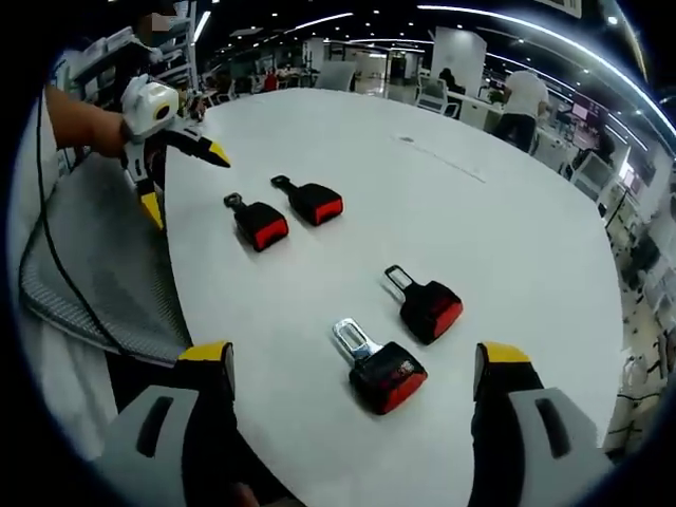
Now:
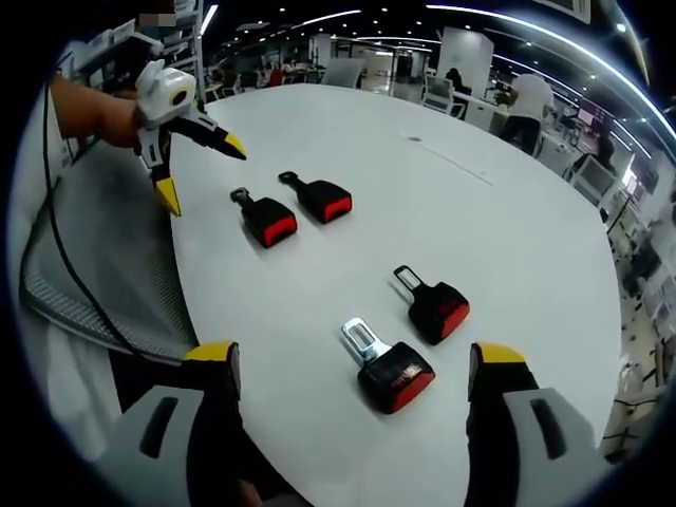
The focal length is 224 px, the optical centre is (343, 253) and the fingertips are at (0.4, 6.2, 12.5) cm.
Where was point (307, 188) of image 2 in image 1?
[299, 191]
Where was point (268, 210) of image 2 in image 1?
[260, 214]
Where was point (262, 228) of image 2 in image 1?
[254, 232]
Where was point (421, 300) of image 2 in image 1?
[413, 299]
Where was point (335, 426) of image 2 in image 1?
[328, 427]
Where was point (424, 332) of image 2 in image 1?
[416, 331]
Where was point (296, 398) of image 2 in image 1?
[289, 399]
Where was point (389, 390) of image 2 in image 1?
[380, 390]
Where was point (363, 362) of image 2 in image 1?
[354, 362]
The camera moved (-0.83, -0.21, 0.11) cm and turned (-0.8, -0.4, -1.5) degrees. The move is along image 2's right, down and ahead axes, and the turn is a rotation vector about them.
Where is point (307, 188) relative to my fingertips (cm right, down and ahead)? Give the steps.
Same point in image 1: (299, 191)
Lens distortion: small
With the camera's turn undone = (299, 191) rotated by (0.8, 0.4, 1.5) degrees = (302, 187)
Disparity in x = 302 - 307 = -5 px, too small to triangulate
Estimated depth ≈ 31.2 cm
Right of the camera ≈ -5.1 cm
Down from the camera ≈ -9.4 cm
Offset = (right, down, depth) - fingertips = (-5.1, -9.4, 31.2) - (0.4, 6.2, 12.5) = (-5.5, -15.6, 18.7) cm
Would the fingertips close on that exact spot? no
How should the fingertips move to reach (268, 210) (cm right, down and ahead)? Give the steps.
Same point in image 1: (260, 214)
Lens distortion: small
With the camera's turn undone = (260, 214) rotated by (0.8, 0.4, 1.5) degrees = (263, 209)
Disparity in x = 263 - 268 = -5 px, too small to triangulate
Estimated depth ≈ 26.9 cm
Right of the camera ≈ -9.4 cm
Down from the camera ≈ -5.4 cm
Offset = (right, down, depth) - fingertips = (-9.4, -5.4, 26.9) - (0.4, 6.2, 12.5) = (-9.8, -11.6, 14.4) cm
Would the fingertips close on that exact spot? no
